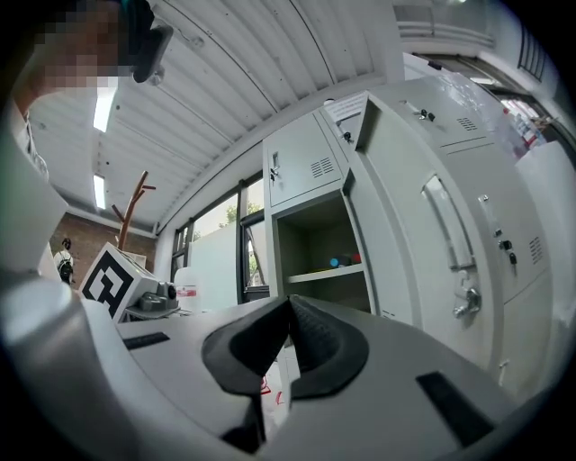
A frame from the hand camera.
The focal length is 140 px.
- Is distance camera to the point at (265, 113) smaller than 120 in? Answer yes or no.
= yes
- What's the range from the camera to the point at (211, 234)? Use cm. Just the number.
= 204
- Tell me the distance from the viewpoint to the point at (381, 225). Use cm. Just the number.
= 21
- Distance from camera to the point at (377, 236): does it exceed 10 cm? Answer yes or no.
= yes
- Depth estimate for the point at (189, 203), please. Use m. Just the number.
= 2.18
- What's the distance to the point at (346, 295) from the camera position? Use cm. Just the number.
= 62
